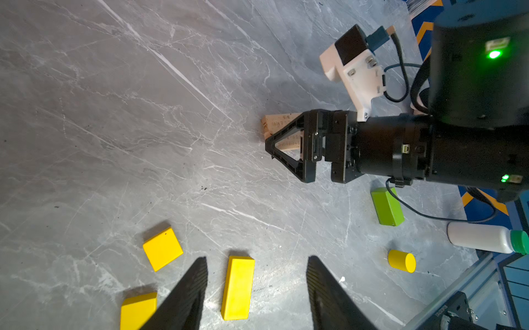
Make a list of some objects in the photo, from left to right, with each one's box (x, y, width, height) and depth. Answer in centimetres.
1. yellow cube: [120, 292, 37, 38]; 17.9 cm
2. yellow cube: [143, 227, 40, 45]; 19.6 cm
3. yellow rectangular block: [221, 256, 34, 64]; 22.0 cm
4. green block: [371, 187, 34, 39]; 33.5 cm
5. yellow cylinder: [388, 250, 28, 23]; 32.7 cm

